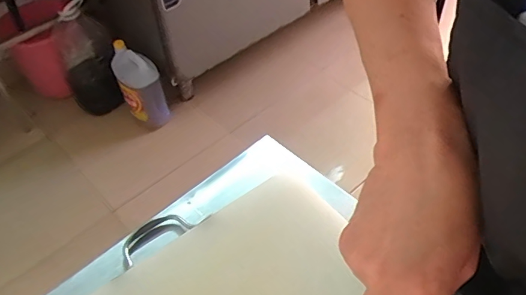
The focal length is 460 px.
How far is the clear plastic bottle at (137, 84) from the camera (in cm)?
164.6
